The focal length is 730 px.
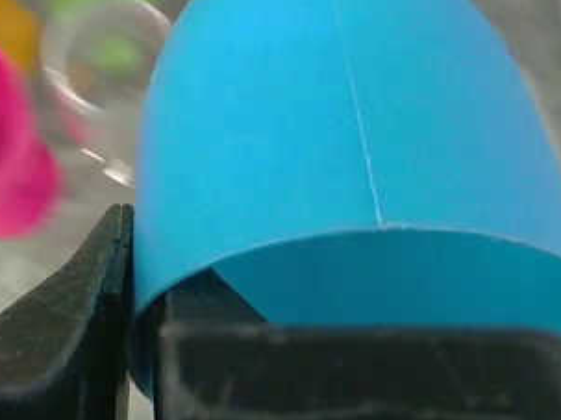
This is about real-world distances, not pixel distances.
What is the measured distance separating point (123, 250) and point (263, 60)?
38 mm

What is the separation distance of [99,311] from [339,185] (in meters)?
0.035

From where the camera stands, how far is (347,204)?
95mm

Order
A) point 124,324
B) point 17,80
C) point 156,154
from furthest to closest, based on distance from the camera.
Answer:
point 17,80 → point 156,154 → point 124,324

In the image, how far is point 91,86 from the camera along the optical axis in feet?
1.205

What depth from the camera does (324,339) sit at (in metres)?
0.035

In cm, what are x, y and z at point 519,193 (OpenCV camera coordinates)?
(3.2, -0.3, 10.4)

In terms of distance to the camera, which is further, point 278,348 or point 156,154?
point 156,154

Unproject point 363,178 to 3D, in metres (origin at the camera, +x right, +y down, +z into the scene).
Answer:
(0.011, -0.004, 0.097)

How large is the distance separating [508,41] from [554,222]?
484mm

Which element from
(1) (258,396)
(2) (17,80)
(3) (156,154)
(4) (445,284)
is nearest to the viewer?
(1) (258,396)

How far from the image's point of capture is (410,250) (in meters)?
0.156

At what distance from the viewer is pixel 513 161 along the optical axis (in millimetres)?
108

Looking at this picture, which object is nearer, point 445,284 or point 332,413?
point 332,413

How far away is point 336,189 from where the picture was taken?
0.096m

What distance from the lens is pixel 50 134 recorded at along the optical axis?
0.489 m

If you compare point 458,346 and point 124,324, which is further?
point 124,324

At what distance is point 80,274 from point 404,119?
51 millimetres

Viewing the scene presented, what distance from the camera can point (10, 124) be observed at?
406 millimetres

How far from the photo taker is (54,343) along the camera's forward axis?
8.0 centimetres

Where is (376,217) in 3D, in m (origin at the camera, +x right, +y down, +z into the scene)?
(0.012, 0.001, 0.094)

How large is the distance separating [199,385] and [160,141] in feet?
0.298
